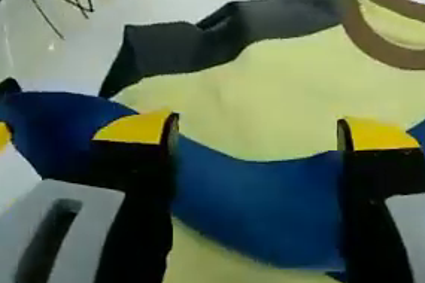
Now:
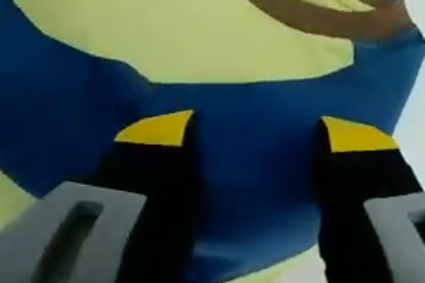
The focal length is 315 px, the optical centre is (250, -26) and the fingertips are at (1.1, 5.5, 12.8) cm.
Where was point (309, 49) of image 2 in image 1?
out of view
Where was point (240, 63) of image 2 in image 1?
[412, 111]
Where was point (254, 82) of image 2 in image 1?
out of view
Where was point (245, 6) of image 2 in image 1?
[396, 73]
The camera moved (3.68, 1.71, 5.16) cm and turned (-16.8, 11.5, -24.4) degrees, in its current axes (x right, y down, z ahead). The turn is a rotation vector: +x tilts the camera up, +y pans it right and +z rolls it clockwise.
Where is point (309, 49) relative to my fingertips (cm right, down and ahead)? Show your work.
Match in image 1: out of view, so can't triangulate
Estimated depth ≈ 15.9 cm
Right of the camera ≈ 3.1 cm
Down from the camera ≈ 3.9 cm
Offset = (right, down, depth) − fingertips = (3.1, 3.9, 15.9) − (1.1, 5.5, 12.8) = (2.0, -1.6, 3.1) cm
Between the fingers? no
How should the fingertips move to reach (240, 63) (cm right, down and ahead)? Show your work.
Match in image 1: (412, 111)
Lens distortion: too large to triangulate
Estimated depth ≈ 15.1 cm
Right of the camera = (x − centre x) × depth ÷ focal length = (240 − 250) × 15.1 ÷ 315 = -0.5 cm
Down from the camera = (y − centre y) × depth ÷ focal length = (63 − (-26)) × 15.1 ÷ 315 = 4.3 cm
Offset = (right, down, depth) − fingertips = (-0.5, 4.3, 15.1) − (1.1, 5.5, 12.8) = (-1.6, -1.2, 2.3) cm
Between the fingers? no
